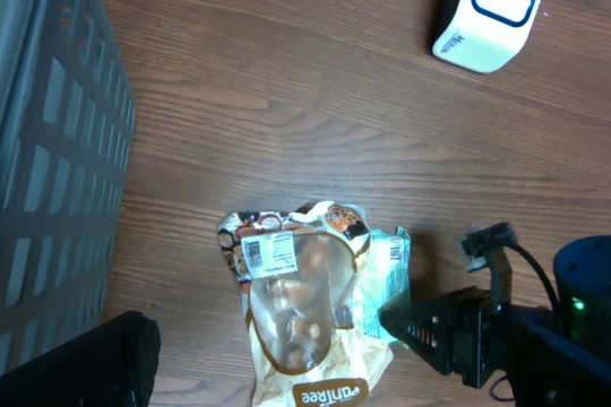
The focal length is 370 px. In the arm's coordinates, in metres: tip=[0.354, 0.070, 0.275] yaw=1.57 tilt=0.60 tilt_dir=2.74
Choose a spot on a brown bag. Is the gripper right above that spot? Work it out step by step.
Brown bag: at (299, 305)
Spot straight below the gripper: (256, 265)
Gap right in the image ≈ 0.046 m
Gap up in the image ≈ -0.043 m
Image right, in the arm's axes = (cos(yaw), sin(yaw)) = (cos(1.57), sin(1.57)) = (0.001, 1.000)
Image up, in the arm's axes = (-sin(yaw), cos(yaw)) = (-1.000, 0.001)
Move = gap right · image right + gap up · image up = 0.046 · (0.001, 1.000) + (-0.043) · (-1.000, 0.001) = (0.043, 0.046) m
Goal = tip + move = (0.354, 0.070) + (0.043, 0.046) = (0.397, 0.116) m
Length of the move = √(0.043² + 0.046²) = 0.063 m
Lined up (within 0.02 m)? 0.063 ≥ 0.02, so no
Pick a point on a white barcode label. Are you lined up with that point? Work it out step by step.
White barcode label: at (268, 254)
Spot straight below the gripper: (256, 265)
Gap right in the image ≈ 0.011 m
Gap up in the image ≈ 0.010 m
Image right, in the arm's axes = (cos(yaw), sin(yaw)) = (cos(1.57), sin(1.57)) = (0.001, 1.000)
Image up, in the arm's axes = (-sin(yaw), cos(yaw)) = (-1.000, 0.001)
Move = gap right · image right + gap up · image up = 0.011 · (0.001, 1.000) + 0.010 · (-1.000, 0.001) = (-0.010, 0.011) m
Goal = tip + move = (0.354, 0.070) + (-0.010, 0.011) = (0.344, 0.081) m
Length of the move = √((-0.010)² + 0.011²) = 0.015 m
Lined up (within 0.02 m)? 0.015 < 0.02, so yes
